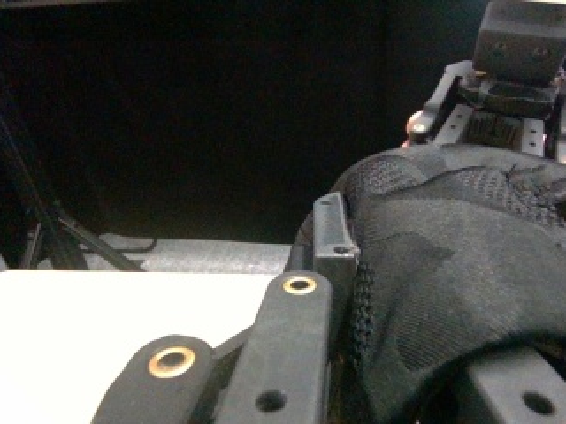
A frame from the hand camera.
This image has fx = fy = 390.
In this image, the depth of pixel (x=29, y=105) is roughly 130.6 centimeters.
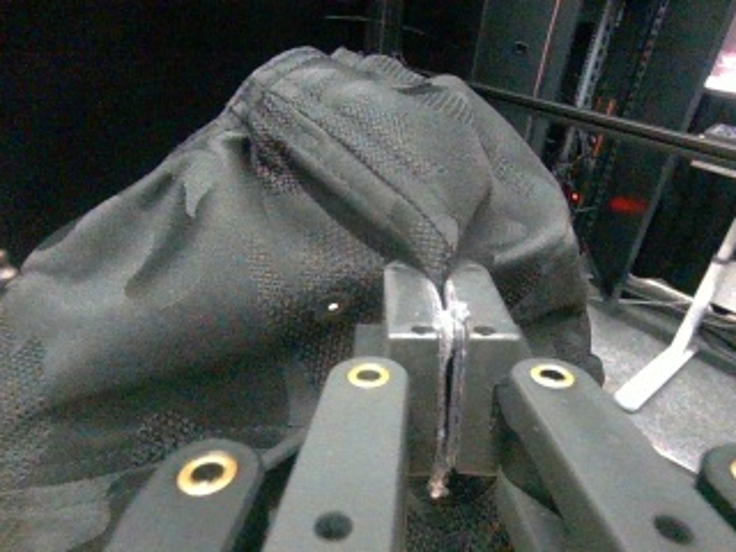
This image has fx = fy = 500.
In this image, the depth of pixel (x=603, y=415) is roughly 6.3 centimeters.
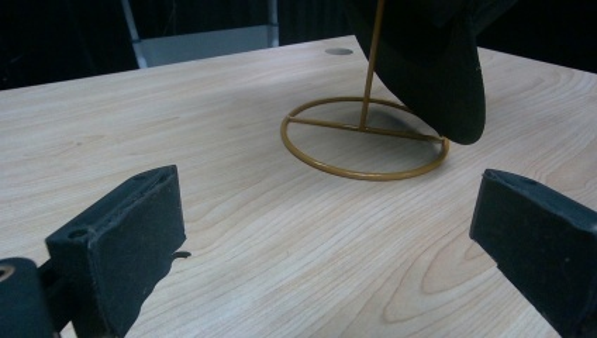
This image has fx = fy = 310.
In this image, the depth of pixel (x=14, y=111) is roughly 34.0 centimeters.
